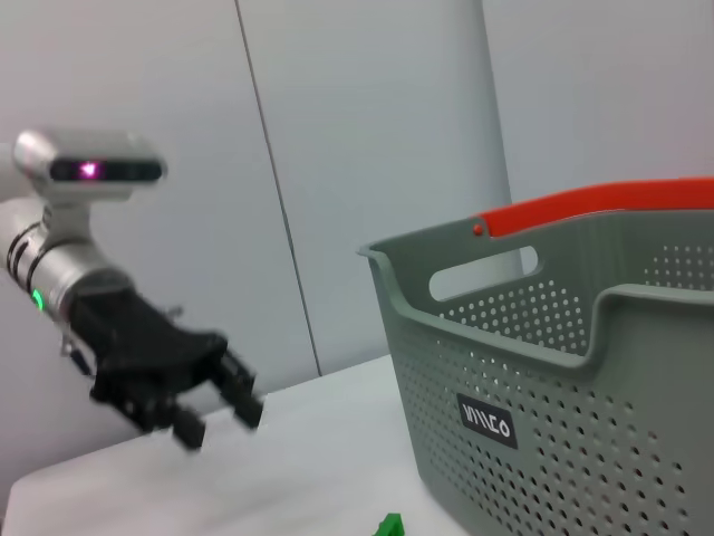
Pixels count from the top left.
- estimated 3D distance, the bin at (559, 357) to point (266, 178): 23.6 inches.
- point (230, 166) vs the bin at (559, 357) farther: Point (230, 166).
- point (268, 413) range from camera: 30.8 inches.
